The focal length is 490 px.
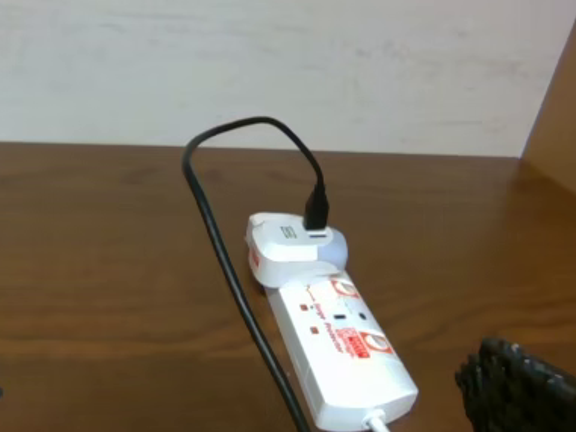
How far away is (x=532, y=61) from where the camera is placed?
0.70m

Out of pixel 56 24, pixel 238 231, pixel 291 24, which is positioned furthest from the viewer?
pixel 291 24

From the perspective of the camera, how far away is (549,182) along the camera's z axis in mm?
695

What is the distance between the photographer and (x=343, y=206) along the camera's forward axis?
535mm

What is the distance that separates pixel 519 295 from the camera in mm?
451

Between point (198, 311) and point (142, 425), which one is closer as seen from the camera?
point (142, 425)

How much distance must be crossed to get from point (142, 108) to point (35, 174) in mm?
158

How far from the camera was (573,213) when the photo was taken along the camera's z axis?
2.034 feet

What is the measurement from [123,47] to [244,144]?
19.4cm

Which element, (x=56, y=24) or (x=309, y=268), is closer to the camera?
(x=309, y=268)

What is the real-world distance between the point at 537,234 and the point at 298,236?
31.9 centimetres

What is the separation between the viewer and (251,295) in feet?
1.24

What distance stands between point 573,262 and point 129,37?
0.52m

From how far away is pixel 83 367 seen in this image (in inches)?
11.45

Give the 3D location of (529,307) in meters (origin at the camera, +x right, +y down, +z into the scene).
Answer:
(0.196, 0.075, 0.438)

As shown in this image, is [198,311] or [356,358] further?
[198,311]

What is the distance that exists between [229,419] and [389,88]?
502 millimetres

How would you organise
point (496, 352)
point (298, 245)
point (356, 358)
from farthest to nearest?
point (298, 245), point (356, 358), point (496, 352)

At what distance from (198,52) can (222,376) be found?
1.306 ft

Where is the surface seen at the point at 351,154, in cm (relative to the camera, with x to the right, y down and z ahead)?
(8.0, -8.1, 66.7)

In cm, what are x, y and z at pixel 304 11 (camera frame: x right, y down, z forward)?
(1.8, -23.9, 57.9)

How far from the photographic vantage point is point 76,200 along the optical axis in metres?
0.46

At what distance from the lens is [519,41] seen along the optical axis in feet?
2.23
